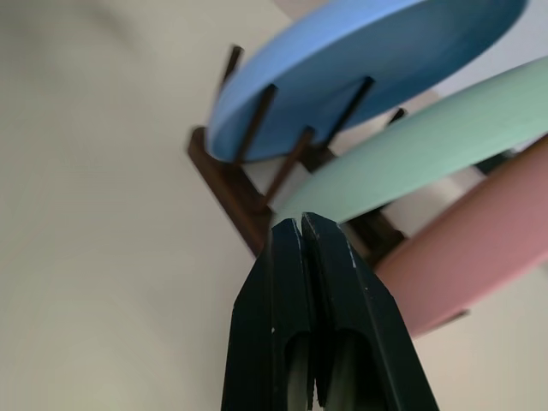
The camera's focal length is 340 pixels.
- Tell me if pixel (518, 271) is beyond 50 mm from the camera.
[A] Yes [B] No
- [A]
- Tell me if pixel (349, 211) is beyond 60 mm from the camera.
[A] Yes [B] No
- [A]
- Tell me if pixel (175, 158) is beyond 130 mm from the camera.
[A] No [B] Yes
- [B]
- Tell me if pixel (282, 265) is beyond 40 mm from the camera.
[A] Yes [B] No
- [A]
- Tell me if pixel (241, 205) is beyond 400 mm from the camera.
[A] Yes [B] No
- [B]
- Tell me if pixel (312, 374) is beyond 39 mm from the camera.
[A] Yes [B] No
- [A]
